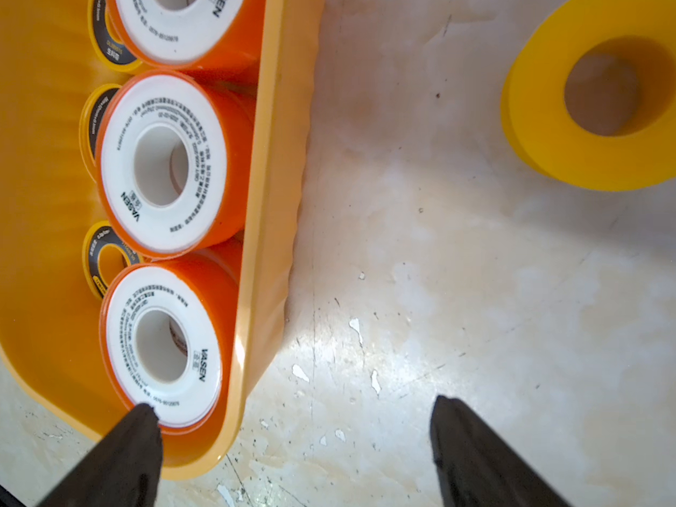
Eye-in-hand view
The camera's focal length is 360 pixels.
Q: How far is the spot at pixel <425, 421> from me, looking through this camera, in inches?
A: 7.4
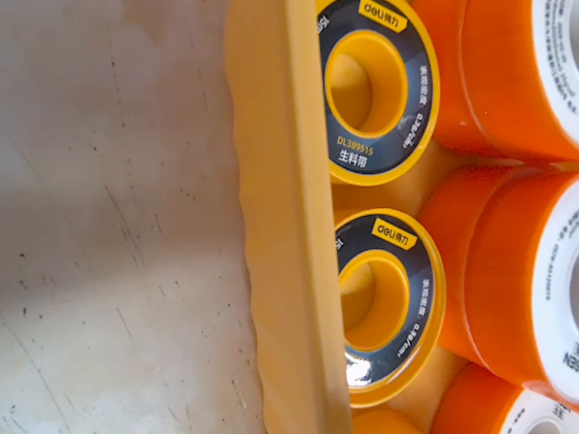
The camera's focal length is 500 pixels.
Q: How far is the spot at pixel <382, 152> from me, looking through this camera, in inches?
A: 5.8
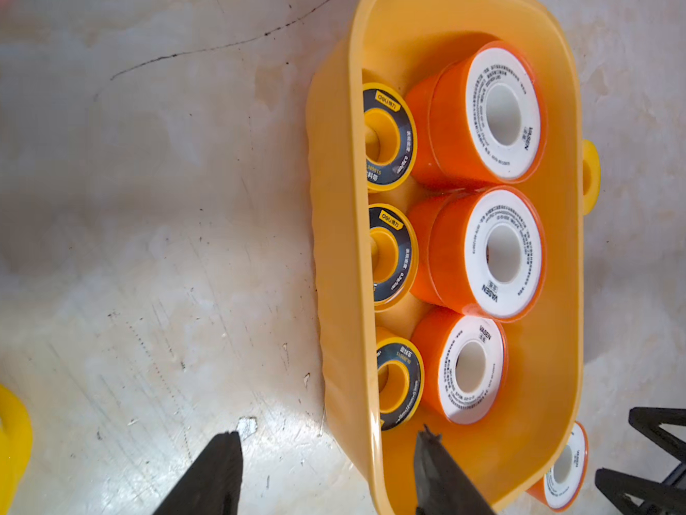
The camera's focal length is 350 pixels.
Q: How far is the spot at pixel <506, 488> from me, looking through this camera, in inches?
A: 7.5
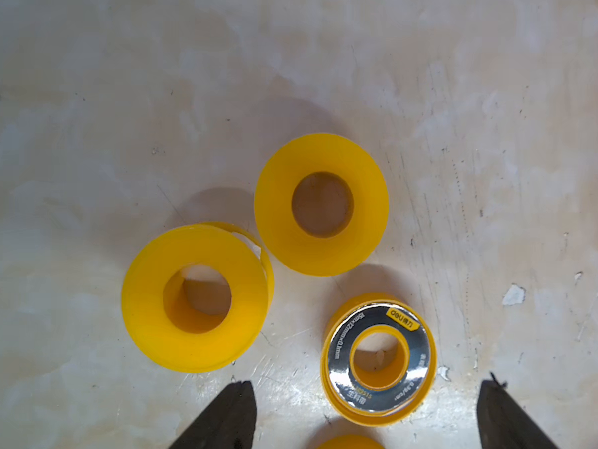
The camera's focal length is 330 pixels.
Q: How far is the spot at pixel <470, 264> from me, looking through this camera, in inches?
A: 6.5
